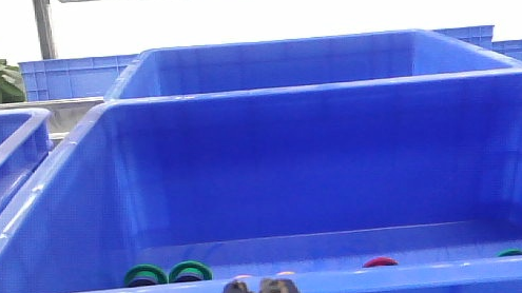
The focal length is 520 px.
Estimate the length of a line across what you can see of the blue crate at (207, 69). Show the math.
Physical size ~ 42.2 cm
Edge pixels: (122, 75), (477, 49)
Size in pixels = sqrt((477 - 122)**2 + (75 - 49)**2) = 356 px
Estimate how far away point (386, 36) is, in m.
0.792
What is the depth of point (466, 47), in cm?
62.4
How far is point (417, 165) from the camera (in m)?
0.527
